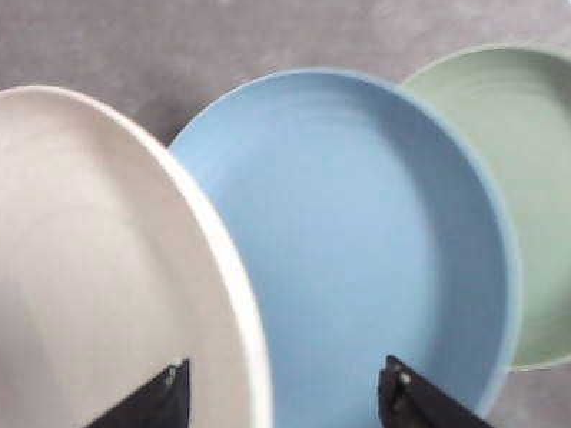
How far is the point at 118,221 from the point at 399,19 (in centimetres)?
52.7

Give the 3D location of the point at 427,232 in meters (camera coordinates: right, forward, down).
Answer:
(0.065, 0.298, 0.009)

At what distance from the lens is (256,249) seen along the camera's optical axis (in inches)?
13.52

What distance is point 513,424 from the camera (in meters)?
0.454

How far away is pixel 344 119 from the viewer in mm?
319

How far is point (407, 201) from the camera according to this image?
11.98 inches

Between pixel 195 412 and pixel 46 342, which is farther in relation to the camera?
pixel 46 342

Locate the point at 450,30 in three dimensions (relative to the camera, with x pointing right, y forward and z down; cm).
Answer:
(18.0, 72.5, -20.0)

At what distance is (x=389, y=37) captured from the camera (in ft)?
2.169

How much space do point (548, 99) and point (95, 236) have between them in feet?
0.961

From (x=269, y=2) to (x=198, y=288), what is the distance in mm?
451

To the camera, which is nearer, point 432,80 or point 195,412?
point 195,412

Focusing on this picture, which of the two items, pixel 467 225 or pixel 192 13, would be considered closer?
pixel 467 225

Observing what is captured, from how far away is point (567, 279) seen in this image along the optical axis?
39.6 cm

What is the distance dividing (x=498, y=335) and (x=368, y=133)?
0.113 metres

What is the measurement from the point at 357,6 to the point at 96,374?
51.7 cm

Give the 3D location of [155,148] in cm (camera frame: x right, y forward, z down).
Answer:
(-3.9, 19.5, -2.0)

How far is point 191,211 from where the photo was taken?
0.193m

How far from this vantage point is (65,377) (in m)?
0.260

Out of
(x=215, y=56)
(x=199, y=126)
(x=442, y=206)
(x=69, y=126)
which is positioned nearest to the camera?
(x=69, y=126)

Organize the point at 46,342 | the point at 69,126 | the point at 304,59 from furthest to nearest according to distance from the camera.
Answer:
the point at 304,59
the point at 46,342
the point at 69,126

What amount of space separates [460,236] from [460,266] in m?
0.013

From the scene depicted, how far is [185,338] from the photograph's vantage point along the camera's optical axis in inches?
8.79
